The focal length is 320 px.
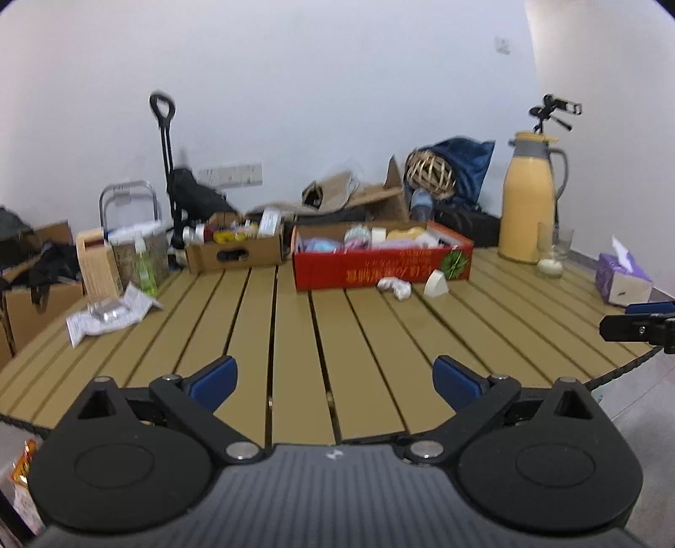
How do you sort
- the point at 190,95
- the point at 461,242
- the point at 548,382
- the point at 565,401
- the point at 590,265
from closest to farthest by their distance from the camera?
1. the point at 565,401
2. the point at 548,382
3. the point at 461,242
4. the point at 190,95
5. the point at 590,265

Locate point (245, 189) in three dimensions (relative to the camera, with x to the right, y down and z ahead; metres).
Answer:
(-0.363, -0.368, 1.191)

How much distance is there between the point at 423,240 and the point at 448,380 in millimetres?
567

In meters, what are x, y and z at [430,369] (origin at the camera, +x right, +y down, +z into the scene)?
(0.104, 0.097, 0.327)

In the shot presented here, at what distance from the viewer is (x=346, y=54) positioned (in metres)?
1.049

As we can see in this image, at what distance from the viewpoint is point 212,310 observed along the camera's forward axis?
48.7 centimetres

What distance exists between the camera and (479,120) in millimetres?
1207

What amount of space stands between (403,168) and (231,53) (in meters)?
0.878

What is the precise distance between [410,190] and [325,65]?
627mm

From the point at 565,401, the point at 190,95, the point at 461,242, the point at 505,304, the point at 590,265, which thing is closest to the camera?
the point at 565,401

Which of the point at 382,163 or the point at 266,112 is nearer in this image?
the point at 266,112

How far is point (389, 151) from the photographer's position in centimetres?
121.4

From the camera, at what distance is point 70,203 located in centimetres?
104.6

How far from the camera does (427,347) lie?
369 millimetres

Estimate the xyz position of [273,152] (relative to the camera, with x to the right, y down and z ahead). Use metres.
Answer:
(-0.250, -0.512, 1.158)

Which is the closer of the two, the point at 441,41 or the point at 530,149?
the point at 530,149

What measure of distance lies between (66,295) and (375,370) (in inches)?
31.29

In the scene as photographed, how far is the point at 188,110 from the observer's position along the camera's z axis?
3.407 feet

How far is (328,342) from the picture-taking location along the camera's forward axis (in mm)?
386

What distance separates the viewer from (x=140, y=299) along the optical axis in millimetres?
511

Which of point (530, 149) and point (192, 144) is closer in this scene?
point (530, 149)

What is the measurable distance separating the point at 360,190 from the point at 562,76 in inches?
57.87

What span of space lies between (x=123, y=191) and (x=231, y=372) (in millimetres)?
1364
